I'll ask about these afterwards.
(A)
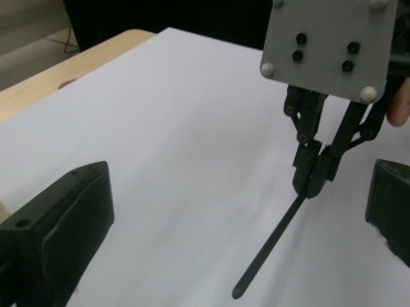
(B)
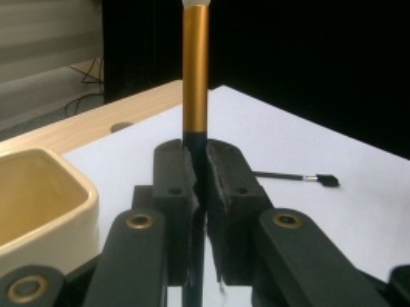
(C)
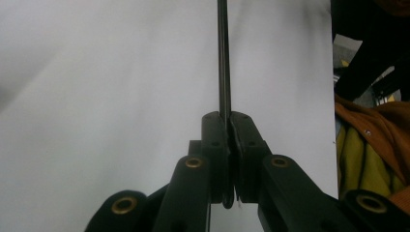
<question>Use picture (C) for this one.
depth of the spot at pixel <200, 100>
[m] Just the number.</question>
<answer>0.21</answer>
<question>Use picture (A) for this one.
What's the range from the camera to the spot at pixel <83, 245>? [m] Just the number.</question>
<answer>0.08</answer>
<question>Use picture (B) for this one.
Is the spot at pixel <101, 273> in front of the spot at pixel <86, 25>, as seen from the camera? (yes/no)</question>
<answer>Yes.</answer>
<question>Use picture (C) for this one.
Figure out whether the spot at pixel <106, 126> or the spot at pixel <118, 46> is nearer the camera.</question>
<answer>spot at pixel <106, 126></answer>
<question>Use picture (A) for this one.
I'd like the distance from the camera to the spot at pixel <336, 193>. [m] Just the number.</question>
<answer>0.29</answer>
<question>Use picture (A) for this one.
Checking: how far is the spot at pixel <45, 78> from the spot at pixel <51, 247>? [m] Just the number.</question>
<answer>0.49</answer>
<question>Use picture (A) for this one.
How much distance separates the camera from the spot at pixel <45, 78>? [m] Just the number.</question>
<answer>0.47</answer>
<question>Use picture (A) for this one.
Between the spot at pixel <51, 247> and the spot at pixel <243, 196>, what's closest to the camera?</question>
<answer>spot at pixel <51, 247></answer>
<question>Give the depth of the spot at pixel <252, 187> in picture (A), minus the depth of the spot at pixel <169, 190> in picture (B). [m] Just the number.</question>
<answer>0.22</answer>
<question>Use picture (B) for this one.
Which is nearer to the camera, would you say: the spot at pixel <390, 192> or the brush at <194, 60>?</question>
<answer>brush at <194, 60></answer>
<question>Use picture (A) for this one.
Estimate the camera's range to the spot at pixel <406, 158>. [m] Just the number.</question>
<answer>0.33</answer>
